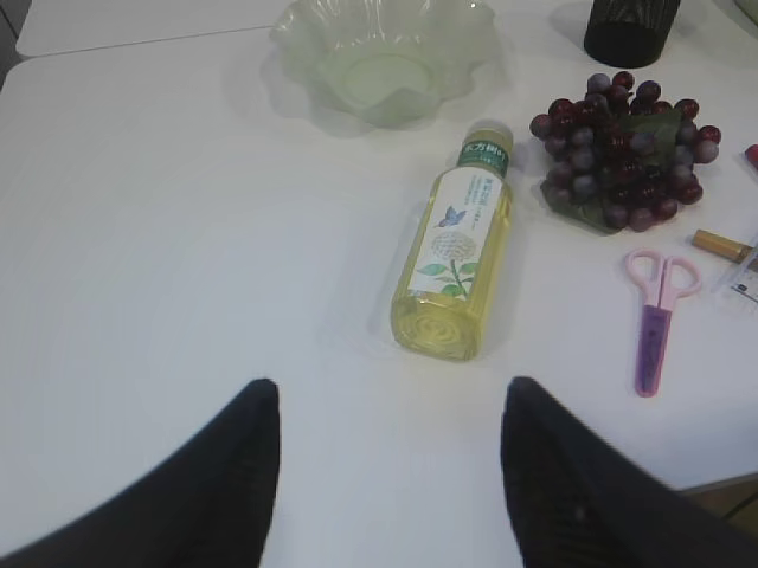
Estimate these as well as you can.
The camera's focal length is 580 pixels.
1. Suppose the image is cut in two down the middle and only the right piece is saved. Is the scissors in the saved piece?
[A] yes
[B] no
[A]
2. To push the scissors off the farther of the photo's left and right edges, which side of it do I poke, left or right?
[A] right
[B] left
[A]
